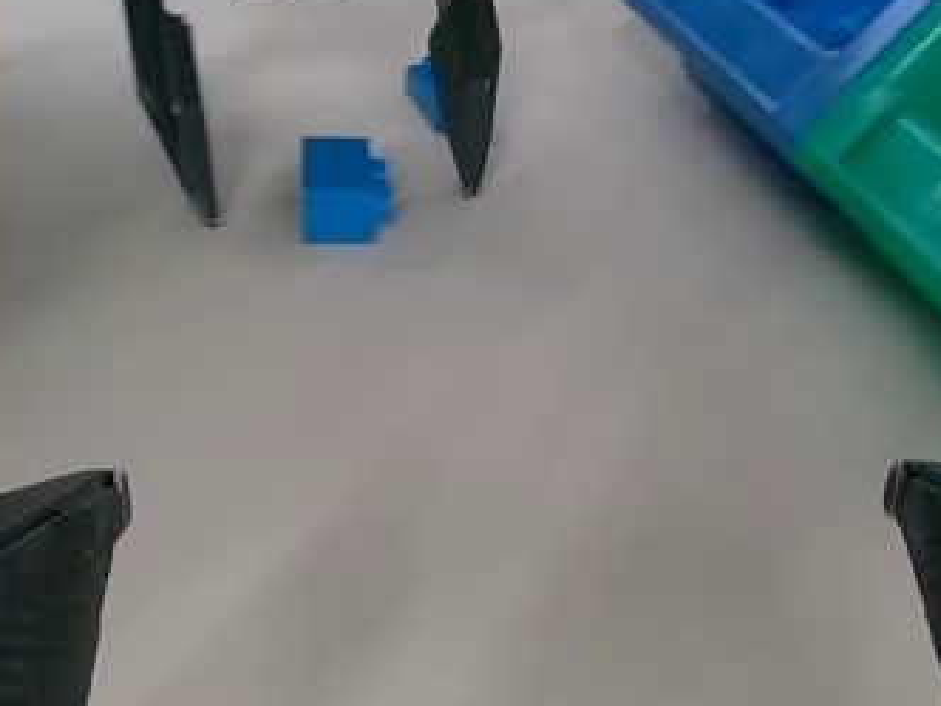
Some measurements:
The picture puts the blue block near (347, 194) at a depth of 11 in.
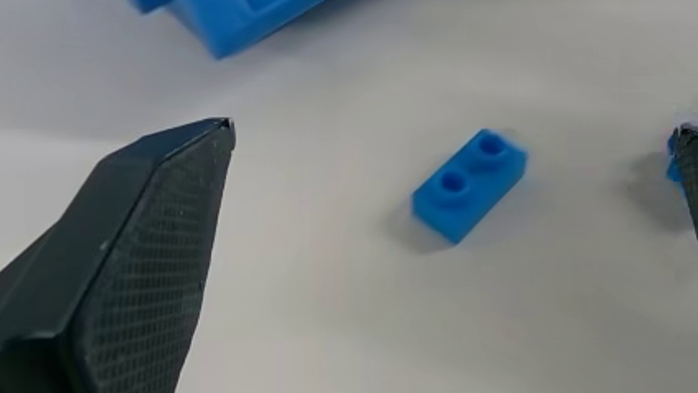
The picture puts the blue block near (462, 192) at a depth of 7 in.
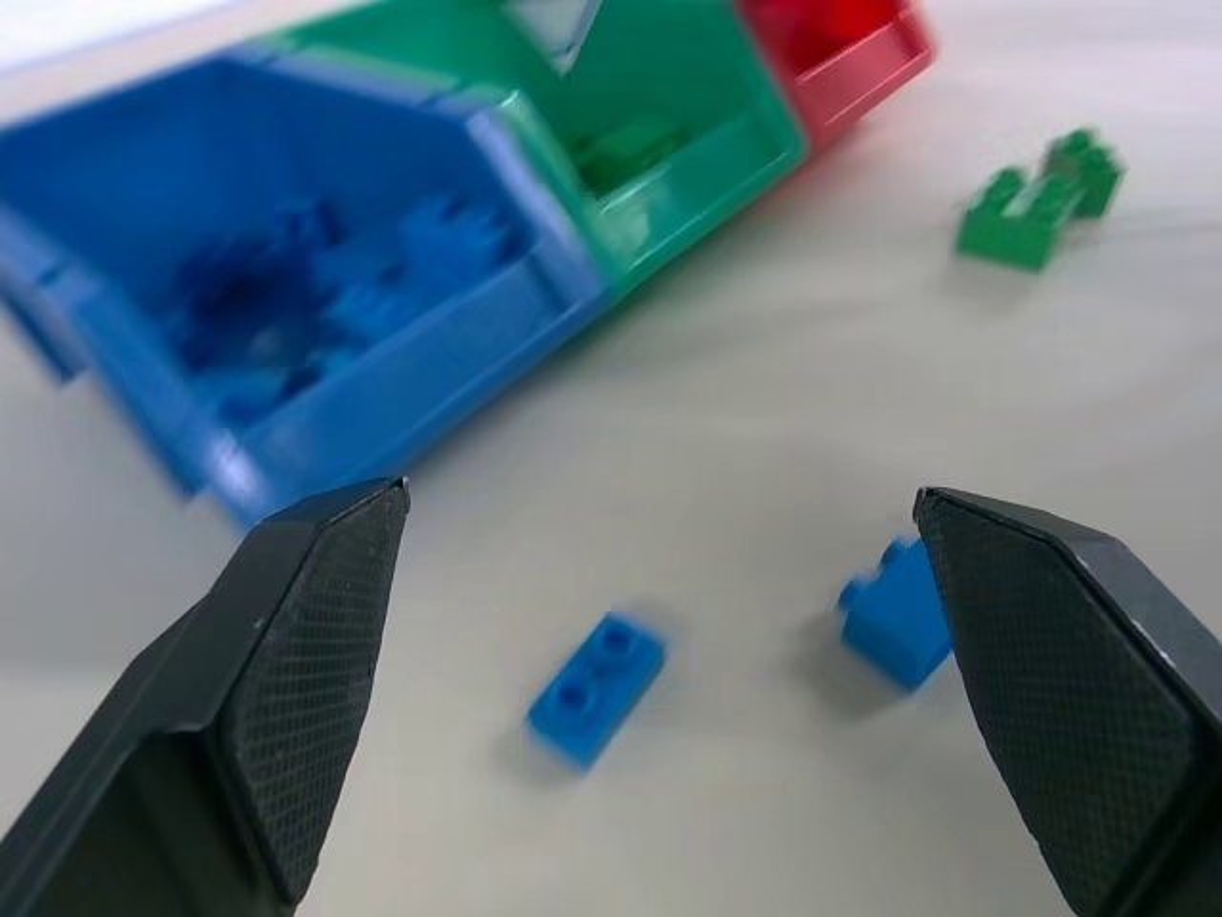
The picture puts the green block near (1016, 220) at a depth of 11 in.
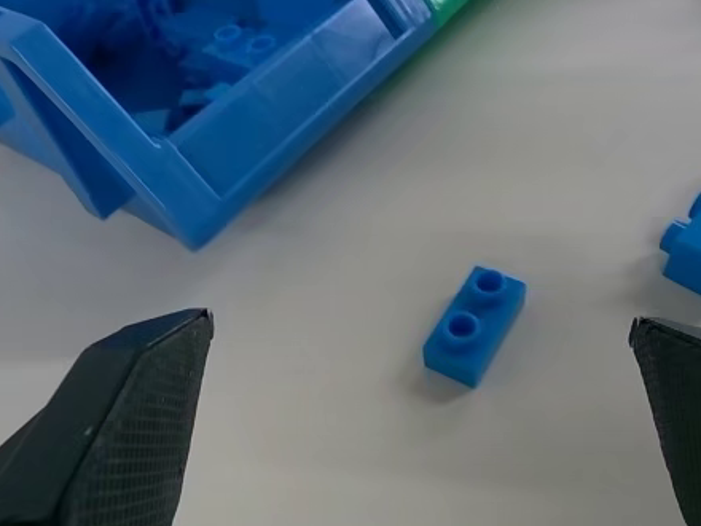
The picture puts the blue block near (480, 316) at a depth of 7 in.
